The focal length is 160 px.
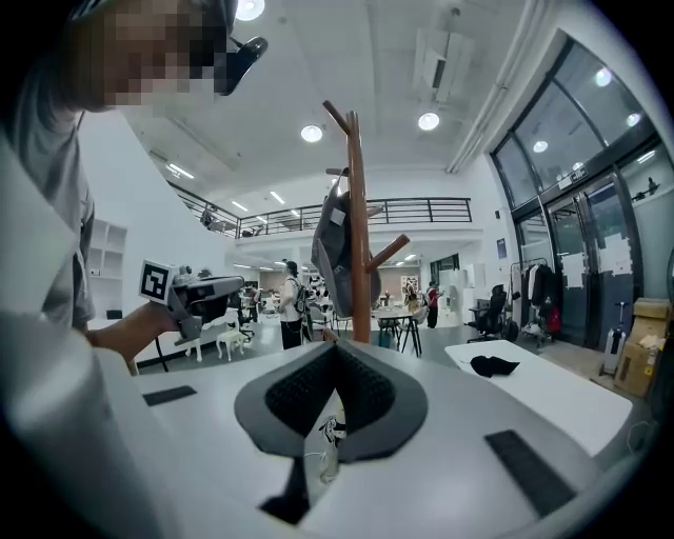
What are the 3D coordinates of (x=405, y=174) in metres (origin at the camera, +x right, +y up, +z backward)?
(2.213, 3.022, -4.595)

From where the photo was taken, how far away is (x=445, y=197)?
4118 mm

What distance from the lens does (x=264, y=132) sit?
4.026m

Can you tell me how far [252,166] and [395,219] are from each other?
5951mm

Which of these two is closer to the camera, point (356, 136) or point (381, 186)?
point (356, 136)

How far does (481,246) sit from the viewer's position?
364.5 cm

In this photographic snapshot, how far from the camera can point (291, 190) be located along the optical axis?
22.699 feet

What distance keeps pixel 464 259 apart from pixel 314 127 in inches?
238.89

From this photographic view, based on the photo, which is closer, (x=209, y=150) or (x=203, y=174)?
(x=209, y=150)

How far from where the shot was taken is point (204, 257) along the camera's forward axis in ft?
8.484

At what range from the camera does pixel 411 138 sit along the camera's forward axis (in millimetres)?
4152

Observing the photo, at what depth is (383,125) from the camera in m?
3.869

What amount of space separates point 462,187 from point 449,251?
2.358 meters

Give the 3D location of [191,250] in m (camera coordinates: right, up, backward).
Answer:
(-2.691, 0.285, -2.270)

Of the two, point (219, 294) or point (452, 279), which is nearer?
point (219, 294)

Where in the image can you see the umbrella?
(325, 442)

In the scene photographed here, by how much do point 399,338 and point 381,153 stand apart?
215.73 inches

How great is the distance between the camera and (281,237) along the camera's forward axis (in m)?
4.811
